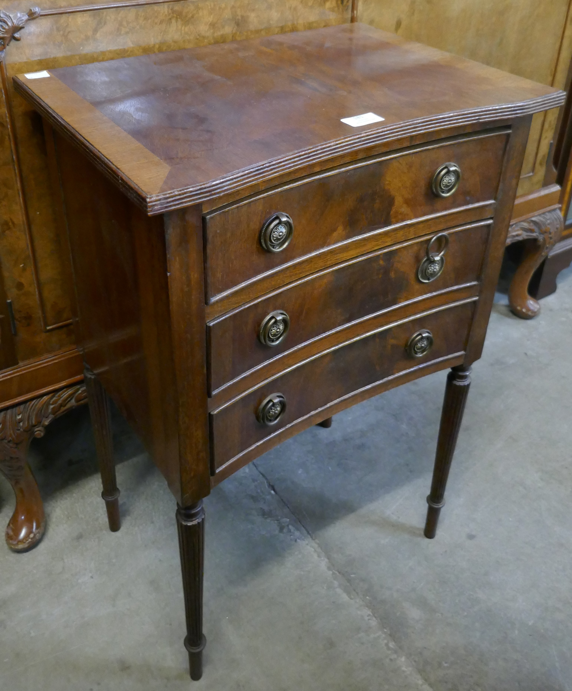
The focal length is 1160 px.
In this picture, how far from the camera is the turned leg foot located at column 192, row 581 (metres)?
Around 1.53 meters.
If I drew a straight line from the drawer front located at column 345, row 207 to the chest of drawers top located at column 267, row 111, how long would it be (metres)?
Close to 0.15 meters.
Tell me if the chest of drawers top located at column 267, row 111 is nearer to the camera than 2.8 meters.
yes
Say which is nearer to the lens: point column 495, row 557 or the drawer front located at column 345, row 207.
The drawer front located at column 345, row 207 is nearer.
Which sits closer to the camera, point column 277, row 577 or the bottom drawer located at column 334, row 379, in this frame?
Going with the bottom drawer located at column 334, row 379.
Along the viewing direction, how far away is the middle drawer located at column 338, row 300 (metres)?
I'd estimate 1.44 meters.
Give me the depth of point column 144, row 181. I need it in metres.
Looks like 1.20 meters.
